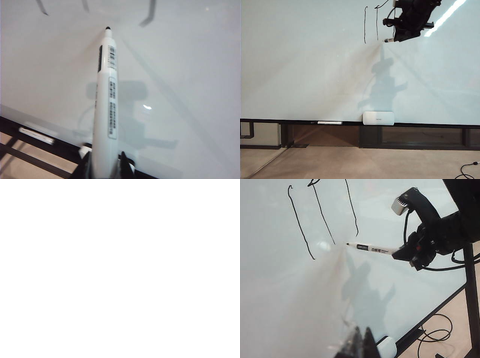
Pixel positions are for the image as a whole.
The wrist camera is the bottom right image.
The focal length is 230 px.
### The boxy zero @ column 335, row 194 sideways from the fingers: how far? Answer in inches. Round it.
left 4 in

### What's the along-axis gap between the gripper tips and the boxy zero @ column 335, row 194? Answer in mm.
417 mm

